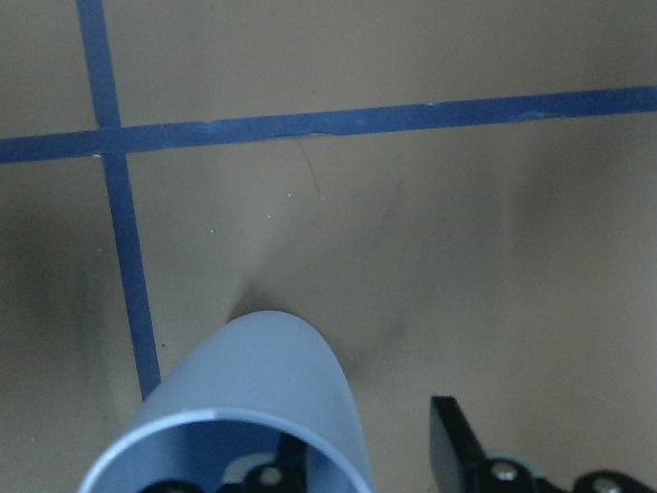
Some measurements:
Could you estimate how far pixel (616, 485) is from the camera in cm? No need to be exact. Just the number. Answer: 10
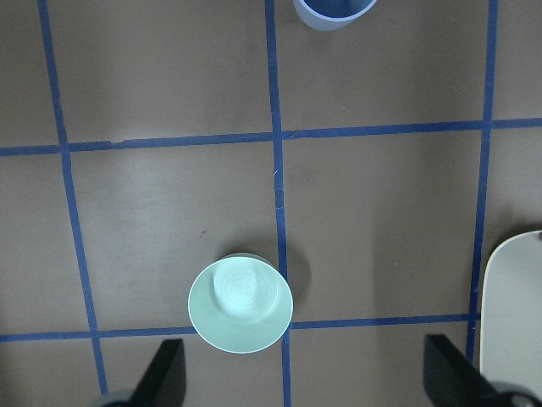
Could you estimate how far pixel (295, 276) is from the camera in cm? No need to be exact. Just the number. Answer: 48
